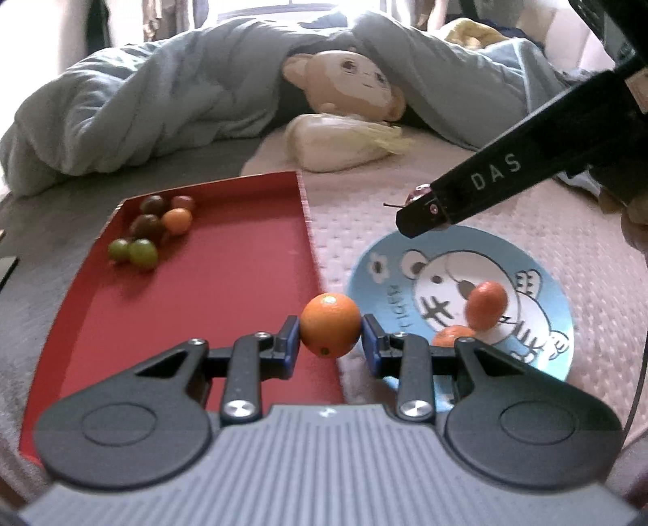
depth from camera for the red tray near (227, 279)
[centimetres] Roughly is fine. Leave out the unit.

26

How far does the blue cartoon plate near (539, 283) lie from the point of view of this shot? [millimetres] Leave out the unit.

232

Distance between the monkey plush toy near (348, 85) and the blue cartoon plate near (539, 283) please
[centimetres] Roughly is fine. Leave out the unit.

41

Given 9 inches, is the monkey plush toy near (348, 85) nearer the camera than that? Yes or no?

no

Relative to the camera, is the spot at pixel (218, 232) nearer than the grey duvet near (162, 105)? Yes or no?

yes

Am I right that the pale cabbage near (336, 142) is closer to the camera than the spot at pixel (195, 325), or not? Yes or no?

no

